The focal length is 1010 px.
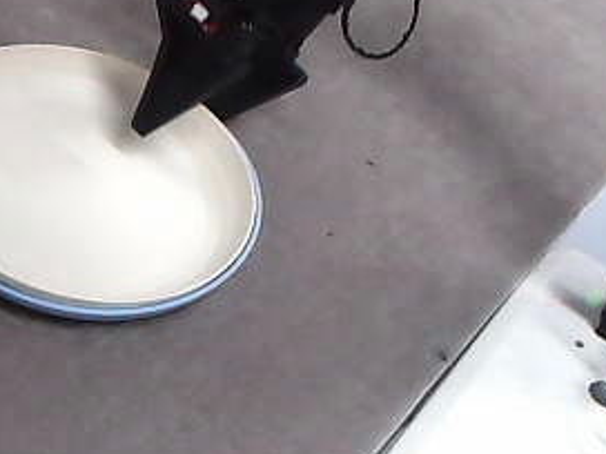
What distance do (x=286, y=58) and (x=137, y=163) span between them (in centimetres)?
11.2

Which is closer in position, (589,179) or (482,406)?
(482,406)

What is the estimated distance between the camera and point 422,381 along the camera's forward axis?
0.578 meters

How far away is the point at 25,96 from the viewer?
2.042 feet

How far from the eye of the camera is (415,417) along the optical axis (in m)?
0.560

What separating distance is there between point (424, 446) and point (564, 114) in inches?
14.20

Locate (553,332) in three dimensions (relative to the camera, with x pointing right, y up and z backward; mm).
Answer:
(154, -66, -629)

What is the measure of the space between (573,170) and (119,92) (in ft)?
1.113

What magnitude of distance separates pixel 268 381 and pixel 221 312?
0.169 ft

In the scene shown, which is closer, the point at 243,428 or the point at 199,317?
the point at 243,428

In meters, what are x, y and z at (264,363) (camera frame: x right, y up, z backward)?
(-0.022, -0.076, -0.555)

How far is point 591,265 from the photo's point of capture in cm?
68.4

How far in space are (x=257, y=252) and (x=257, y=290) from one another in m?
0.031

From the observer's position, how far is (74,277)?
21.62 inches

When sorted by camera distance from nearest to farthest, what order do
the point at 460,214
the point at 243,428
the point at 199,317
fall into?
the point at 243,428, the point at 199,317, the point at 460,214

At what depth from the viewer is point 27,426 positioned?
1.592ft

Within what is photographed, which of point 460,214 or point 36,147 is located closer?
point 36,147

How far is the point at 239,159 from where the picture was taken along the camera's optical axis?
0.625m

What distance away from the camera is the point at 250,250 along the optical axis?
58.0 centimetres

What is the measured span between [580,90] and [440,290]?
289mm

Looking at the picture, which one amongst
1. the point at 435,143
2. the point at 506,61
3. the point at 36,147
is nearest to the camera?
the point at 36,147

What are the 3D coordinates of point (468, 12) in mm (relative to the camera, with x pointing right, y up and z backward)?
(140, 182, -874)

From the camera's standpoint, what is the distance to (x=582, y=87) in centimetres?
84.2
